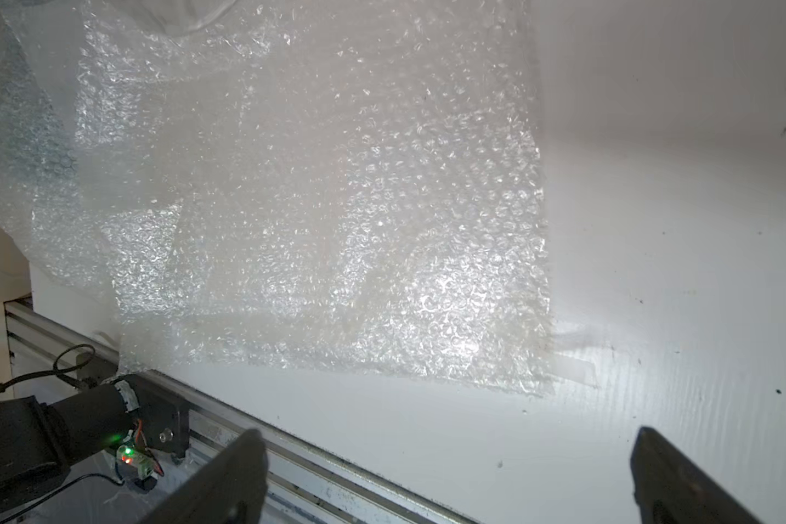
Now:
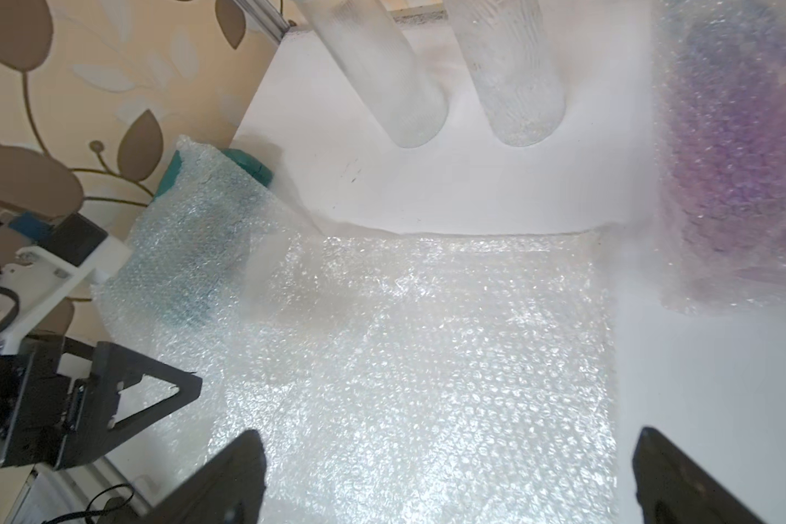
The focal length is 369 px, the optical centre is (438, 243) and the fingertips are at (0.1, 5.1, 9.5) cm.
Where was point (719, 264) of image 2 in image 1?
out of view
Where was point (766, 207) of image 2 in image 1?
out of view
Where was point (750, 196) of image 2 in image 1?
out of view
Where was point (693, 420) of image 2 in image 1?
[632, 88]
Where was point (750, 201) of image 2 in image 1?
out of view
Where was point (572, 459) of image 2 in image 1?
[492, 184]
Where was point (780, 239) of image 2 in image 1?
out of view
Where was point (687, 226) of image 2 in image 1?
out of view
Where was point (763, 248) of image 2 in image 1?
out of view
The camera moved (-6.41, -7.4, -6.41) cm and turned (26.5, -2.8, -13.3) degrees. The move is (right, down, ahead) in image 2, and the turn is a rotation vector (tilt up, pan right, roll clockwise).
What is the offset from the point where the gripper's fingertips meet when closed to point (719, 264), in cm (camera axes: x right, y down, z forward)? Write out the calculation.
In image 1: out of view, so can't triangulate
Estimated depth ≈ 21.3 cm
Right of the camera = (x − centre x) × depth ÷ focal length = (719 − 438) × 21.3 ÷ 369 = 16.2 cm
Down from the camera = (y − centre y) × depth ÷ focal length = (264 − 243) × 21.3 ÷ 369 = 1.2 cm
Offset = (right, down, depth) − fingertips = (16.2, 1.2, 21.3) − (0.1, 5.1, 9.5) = (16.1, -3.9, 11.8) cm
Between the fingers? no
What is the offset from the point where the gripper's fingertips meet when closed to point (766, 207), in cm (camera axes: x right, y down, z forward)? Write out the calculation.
In image 1: out of view, so can't triangulate
Estimated depth ≈ 20.6 cm
Right of the camera = (x − centre x) × depth ÷ focal length = (766 − 438) × 20.6 ÷ 369 = 18.3 cm
Down from the camera = (y − centre y) × depth ÷ focal length = (207 − 243) × 20.6 ÷ 369 = -2.0 cm
Offset = (right, down, depth) − fingertips = (18.3, -2.0, 20.6) − (0.1, 5.1, 9.5) = (18.2, -7.1, 11.1) cm
Between the fingers? no
